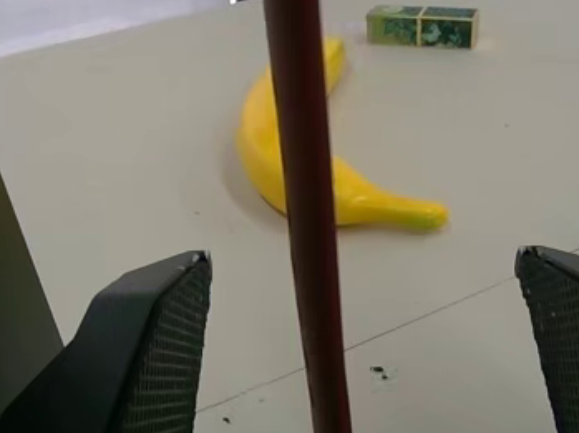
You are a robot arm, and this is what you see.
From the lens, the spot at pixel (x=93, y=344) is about 0.068 metres away.
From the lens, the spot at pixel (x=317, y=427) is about 0.097 metres away.
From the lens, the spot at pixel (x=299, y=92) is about 0.060 metres away.
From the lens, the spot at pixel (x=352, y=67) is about 0.424 metres away.
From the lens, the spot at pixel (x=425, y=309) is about 0.240 metres away.
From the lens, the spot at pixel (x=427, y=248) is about 0.268 metres away.
